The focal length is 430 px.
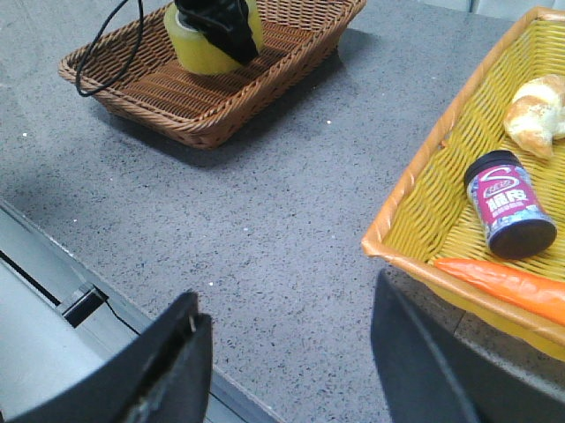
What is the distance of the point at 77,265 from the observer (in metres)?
0.400

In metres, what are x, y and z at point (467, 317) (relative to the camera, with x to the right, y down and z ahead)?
(0.139, 0.086, 0.324)

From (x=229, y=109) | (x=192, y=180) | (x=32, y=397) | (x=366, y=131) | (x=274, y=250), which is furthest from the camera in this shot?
(x=32, y=397)

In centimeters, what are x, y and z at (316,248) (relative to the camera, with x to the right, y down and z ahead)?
(3.2, 4.2, 37.8)

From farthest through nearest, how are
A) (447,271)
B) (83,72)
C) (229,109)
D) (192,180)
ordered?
(83,72), (192,180), (229,109), (447,271)

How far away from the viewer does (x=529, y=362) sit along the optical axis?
0.979ft

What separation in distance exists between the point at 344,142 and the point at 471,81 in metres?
0.135

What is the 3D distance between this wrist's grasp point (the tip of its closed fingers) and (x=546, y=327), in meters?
0.196

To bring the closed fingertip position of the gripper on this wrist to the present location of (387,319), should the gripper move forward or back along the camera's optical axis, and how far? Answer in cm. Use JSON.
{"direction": "back", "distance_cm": 1.7}

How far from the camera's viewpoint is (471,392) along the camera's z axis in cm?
6.6

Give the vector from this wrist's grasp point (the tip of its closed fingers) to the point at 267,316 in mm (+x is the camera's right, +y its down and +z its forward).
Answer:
(-12, 58, 221)

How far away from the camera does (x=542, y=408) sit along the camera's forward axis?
0.202 ft

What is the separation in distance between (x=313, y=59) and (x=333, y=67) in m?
0.042

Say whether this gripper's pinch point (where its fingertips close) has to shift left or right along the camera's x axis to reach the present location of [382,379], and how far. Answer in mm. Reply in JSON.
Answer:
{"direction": "right", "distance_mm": 22}

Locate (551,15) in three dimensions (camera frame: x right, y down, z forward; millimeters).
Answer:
(291, -199, 468)

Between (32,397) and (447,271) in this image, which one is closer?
(447,271)

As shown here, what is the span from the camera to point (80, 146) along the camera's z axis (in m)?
0.506

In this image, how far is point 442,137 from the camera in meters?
0.381

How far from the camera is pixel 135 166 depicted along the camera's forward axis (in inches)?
18.68

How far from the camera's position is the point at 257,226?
0.402 m

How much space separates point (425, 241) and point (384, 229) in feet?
0.191

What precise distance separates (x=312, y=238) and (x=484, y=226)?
5.46 inches

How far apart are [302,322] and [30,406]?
1116 mm

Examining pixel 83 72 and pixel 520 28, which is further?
pixel 83 72

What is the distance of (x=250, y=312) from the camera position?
34.1 centimetres

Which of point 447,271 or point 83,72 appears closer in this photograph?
point 447,271

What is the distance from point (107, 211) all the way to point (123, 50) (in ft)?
0.795
